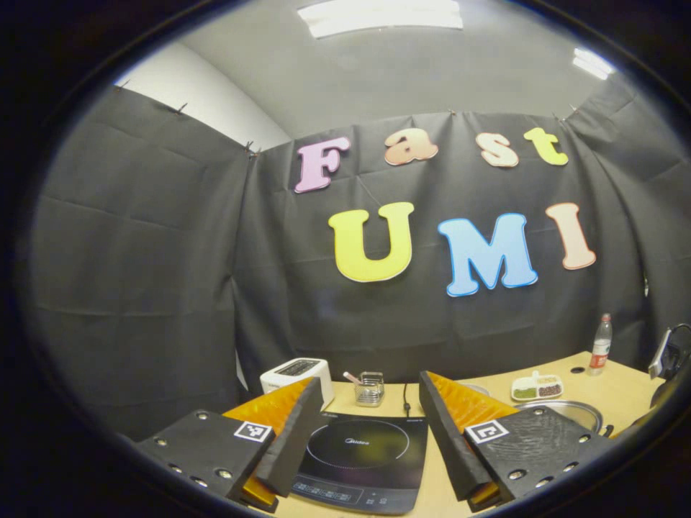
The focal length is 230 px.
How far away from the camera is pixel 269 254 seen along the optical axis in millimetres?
1050

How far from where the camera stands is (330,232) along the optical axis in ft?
3.258

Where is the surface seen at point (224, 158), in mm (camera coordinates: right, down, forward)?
(-760, -695, 1155)

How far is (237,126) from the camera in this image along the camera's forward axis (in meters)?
1.811

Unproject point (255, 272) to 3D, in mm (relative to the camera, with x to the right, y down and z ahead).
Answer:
(-432, 70, 1047)

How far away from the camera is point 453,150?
2.980 feet

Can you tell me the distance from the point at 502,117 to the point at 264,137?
239.4 cm

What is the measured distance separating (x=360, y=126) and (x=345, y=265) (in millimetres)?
951

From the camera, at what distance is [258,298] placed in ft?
3.316

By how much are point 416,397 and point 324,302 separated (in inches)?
21.66

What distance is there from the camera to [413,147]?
98.6 centimetres

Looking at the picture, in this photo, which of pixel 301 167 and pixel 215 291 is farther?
pixel 301 167

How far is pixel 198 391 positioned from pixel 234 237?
2.887 feet

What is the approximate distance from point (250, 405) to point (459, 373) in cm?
88.4

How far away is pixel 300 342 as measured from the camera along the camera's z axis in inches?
36.31

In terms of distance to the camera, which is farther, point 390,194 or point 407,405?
point 390,194

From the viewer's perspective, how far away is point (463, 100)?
1.791 meters

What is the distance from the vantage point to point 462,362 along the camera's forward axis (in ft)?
2.346

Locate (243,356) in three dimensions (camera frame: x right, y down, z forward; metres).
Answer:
(-0.522, 0.542, 0.977)

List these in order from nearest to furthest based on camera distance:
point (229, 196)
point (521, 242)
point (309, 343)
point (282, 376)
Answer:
point (282, 376) < point (521, 242) < point (309, 343) < point (229, 196)

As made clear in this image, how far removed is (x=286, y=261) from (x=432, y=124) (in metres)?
1.121

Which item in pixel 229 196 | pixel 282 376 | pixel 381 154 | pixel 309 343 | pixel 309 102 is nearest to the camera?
pixel 282 376
